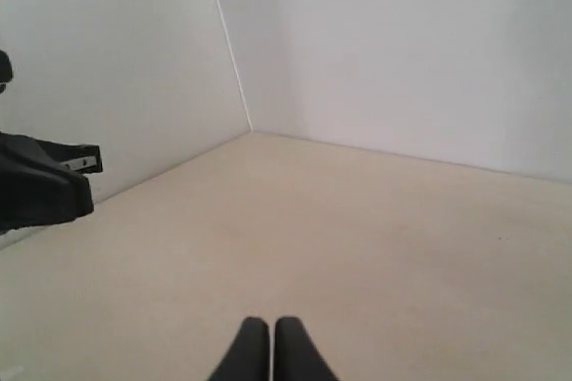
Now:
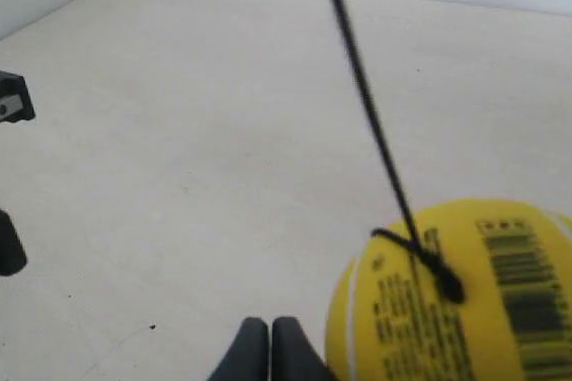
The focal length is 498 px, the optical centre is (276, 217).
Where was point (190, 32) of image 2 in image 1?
[292, 184]
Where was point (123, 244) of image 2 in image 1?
hidden
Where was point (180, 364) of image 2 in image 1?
out of view
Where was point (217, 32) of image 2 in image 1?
[315, 185]
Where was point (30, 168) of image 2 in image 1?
[149, 294]
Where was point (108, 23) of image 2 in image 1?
[224, 173]
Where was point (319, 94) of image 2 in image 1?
[405, 247]
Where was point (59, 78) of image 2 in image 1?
[180, 217]
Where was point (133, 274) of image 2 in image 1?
out of view
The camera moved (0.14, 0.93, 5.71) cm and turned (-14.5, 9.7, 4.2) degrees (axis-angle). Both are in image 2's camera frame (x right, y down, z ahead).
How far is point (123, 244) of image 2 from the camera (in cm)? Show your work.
Same point in image 1: hidden, so can't triangulate
Depth ≈ 40.4 cm
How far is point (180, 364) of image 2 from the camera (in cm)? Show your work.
Same point in image 1: out of view, so can't triangulate
Depth ≈ 31.3 cm
